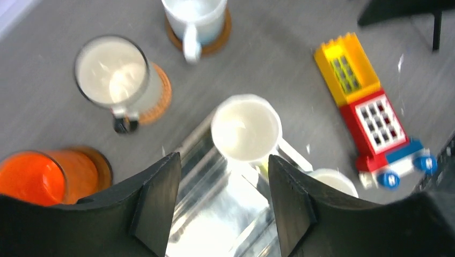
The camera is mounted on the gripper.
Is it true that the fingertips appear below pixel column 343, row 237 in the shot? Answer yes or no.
no

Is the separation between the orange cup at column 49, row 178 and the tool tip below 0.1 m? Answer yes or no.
no

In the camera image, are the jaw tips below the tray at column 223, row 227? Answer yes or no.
no

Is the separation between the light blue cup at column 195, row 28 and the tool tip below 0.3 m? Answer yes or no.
yes

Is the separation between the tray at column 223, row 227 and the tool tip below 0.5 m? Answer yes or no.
yes

